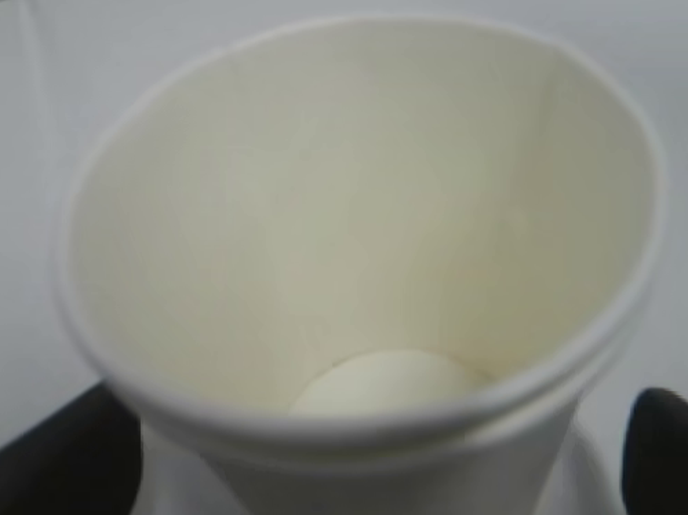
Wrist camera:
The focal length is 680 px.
Weighing the surface at (54, 481) against the surface at (585, 501) for camera distance, the nearer is the surface at (54, 481).
Weighing the surface at (596, 53) against the surface at (305, 10) for camera distance, the nearer is the surface at (596, 53).
Weighing the surface at (189, 471) against the surface at (108, 51) for camera distance, the nearer is the surface at (189, 471).
The distance between the lens and the surface at (26, 400) is 18.2 cm.
